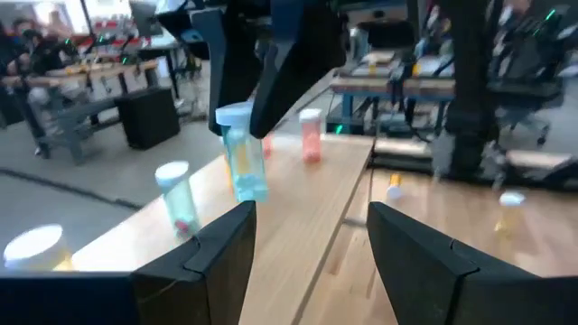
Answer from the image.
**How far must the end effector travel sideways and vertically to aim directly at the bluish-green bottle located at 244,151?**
3.7 cm to the left, 0.5 cm up

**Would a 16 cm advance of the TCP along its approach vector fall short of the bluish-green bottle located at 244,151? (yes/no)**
no

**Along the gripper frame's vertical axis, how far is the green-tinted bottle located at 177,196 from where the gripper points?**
5.3 cm down

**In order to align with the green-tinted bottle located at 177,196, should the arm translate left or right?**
left

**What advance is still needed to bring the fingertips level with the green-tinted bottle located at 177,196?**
12.5 cm

